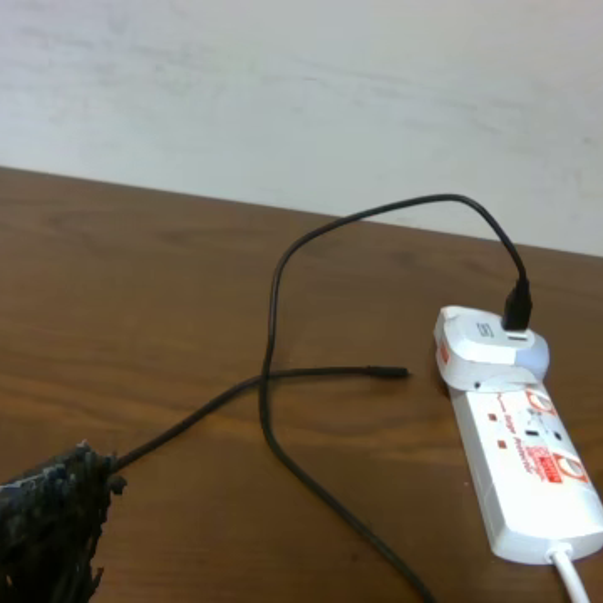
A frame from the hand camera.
* **the white adapter seen at (540, 503) distance along gripper axis:** 139 mm
* **EE vertical move in image to aim at the white adapter seen at (540, 503):** down
* **the white adapter seen at (540, 503) left/right of gripper:** right
